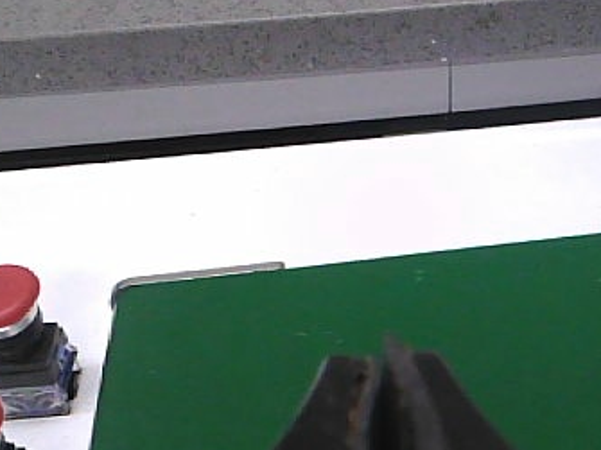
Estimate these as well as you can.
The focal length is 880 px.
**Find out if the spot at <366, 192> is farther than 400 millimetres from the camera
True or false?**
true

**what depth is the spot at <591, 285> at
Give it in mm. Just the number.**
378

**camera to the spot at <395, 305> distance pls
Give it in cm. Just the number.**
38

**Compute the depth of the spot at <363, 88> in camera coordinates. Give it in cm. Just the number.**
57

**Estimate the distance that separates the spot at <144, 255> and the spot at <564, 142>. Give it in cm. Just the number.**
28

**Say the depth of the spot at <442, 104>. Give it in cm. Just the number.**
58

